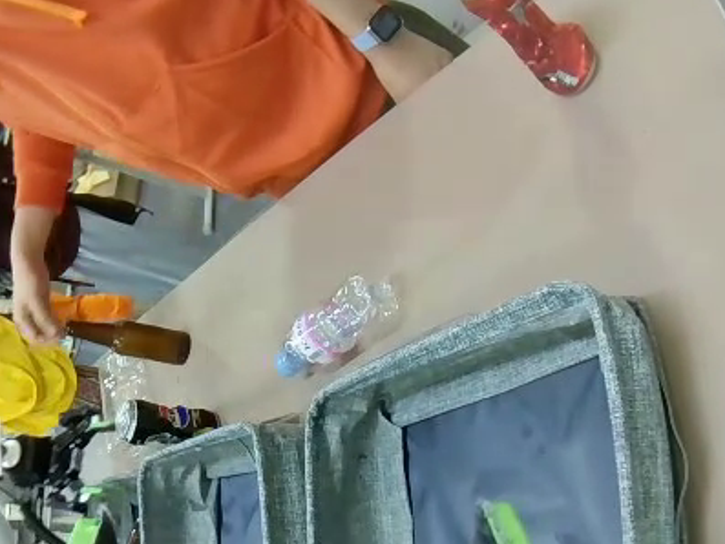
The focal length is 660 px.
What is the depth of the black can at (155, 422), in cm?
90.5
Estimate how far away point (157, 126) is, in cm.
72.5
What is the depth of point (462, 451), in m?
0.50
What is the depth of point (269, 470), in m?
0.58
